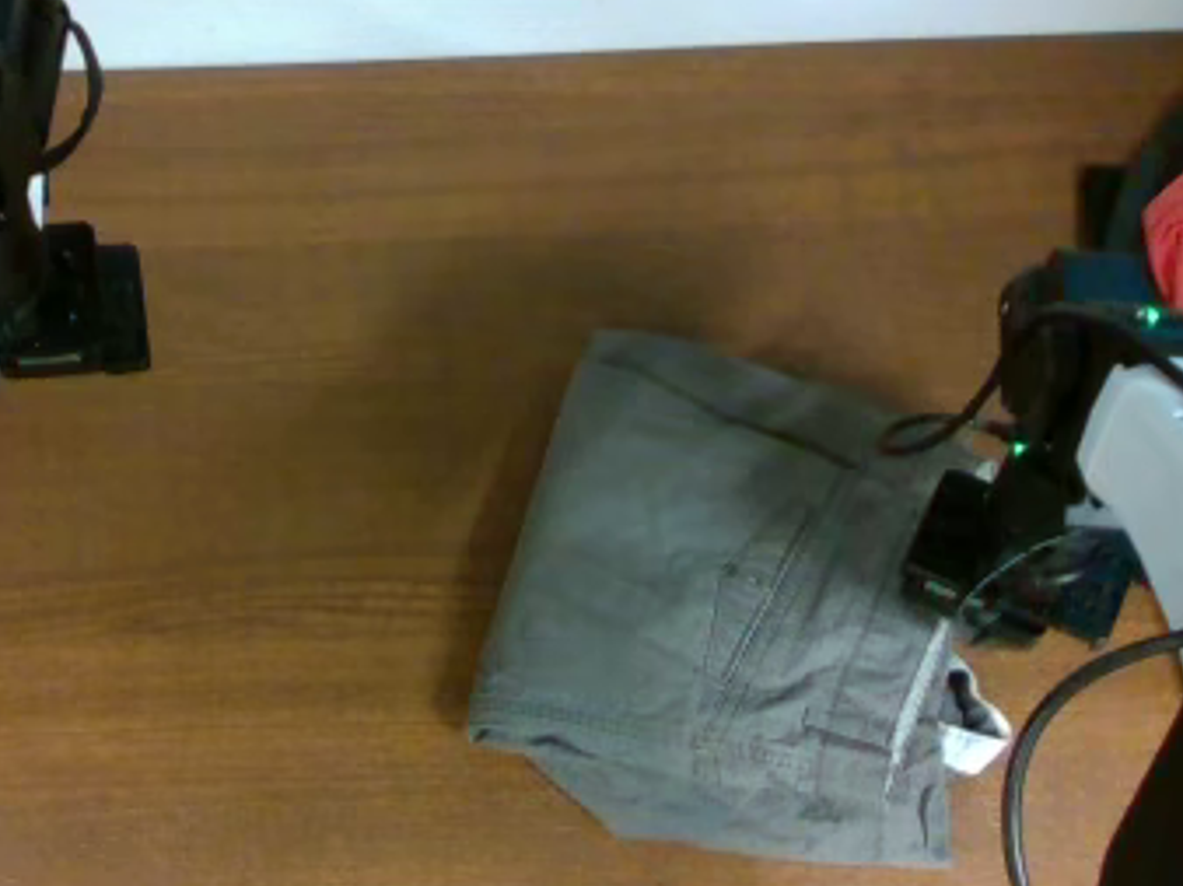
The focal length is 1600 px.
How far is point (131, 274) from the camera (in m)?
0.77
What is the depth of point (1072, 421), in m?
0.66
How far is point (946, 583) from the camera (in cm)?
80.3
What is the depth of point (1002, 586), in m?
0.79
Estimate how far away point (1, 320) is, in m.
0.70
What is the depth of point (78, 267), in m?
0.74
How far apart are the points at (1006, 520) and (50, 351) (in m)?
0.45
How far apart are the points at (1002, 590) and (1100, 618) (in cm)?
4.8
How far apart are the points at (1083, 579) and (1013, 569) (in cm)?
5.0
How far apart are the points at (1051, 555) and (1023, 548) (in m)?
0.01
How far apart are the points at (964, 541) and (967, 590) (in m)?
0.03
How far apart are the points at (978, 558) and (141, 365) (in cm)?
42.2
